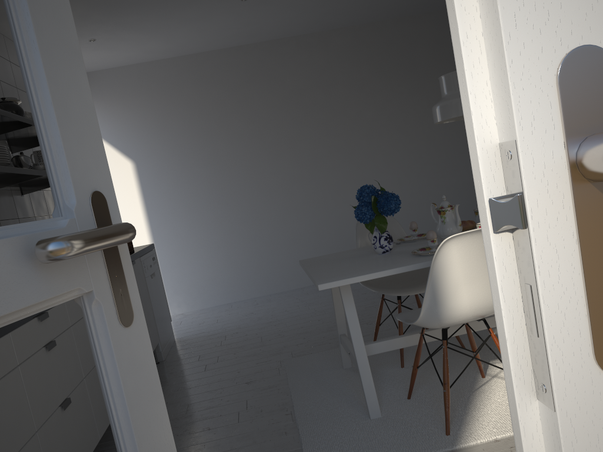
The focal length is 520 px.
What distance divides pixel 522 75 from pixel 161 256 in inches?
210

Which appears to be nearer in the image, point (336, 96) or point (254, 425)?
point (254, 425)

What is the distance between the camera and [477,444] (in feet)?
6.46

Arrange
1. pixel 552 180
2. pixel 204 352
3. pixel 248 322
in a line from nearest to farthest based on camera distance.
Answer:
1. pixel 552 180
2. pixel 204 352
3. pixel 248 322

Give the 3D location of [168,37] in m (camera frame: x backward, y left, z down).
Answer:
(-4.61, 1.17, -1.85)

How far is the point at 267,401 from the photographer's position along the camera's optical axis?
9.08ft

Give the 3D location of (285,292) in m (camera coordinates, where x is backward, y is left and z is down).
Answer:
(-5.53, 0.17, 0.49)

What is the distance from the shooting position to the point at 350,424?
2.31 metres

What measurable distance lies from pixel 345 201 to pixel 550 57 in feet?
17.2

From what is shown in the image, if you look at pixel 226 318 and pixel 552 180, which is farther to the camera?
pixel 226 318

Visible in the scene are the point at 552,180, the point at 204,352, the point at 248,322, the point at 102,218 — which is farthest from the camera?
the point at 248,322

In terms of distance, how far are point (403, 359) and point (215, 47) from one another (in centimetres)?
379

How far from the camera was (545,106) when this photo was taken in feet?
1.08

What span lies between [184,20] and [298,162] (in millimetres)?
1794

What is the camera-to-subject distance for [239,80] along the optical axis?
5.32m

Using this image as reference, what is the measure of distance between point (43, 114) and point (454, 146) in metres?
5.35

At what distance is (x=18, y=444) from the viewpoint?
1.63m

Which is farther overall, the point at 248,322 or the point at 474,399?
the point at 248,322

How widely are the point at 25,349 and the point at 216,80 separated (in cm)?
405

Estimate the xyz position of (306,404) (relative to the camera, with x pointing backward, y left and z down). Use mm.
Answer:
(-2604, -25, 790)

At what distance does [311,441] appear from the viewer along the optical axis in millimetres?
2228

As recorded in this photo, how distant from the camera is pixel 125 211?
17.5ft

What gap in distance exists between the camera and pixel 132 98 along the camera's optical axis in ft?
17.2
